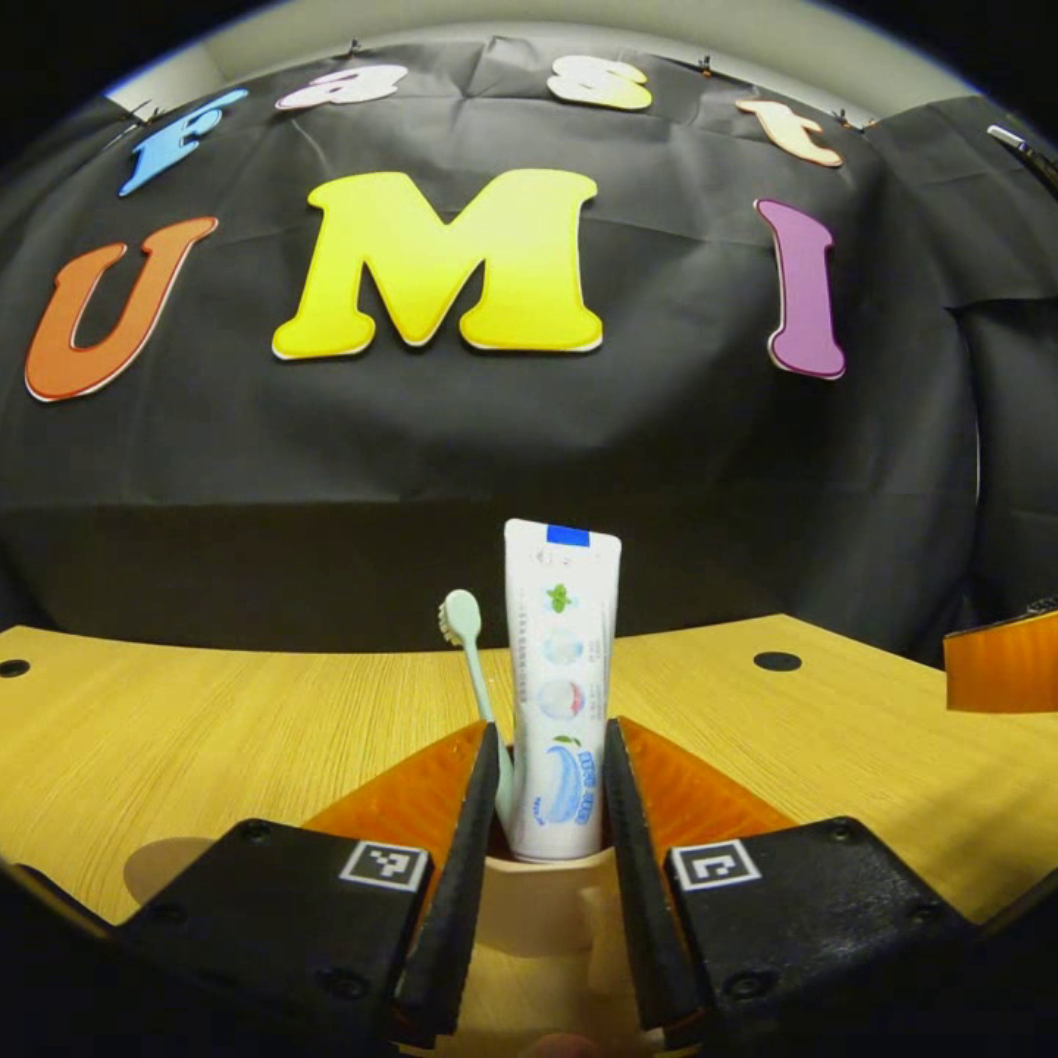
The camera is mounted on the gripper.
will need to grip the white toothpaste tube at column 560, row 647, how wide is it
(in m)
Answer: 0.026 metres
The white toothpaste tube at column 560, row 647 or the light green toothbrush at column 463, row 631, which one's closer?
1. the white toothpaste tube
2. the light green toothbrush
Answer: 1
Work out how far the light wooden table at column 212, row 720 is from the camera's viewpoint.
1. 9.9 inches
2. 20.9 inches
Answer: 1
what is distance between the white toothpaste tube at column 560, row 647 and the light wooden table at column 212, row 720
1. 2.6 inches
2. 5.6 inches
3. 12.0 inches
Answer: 3
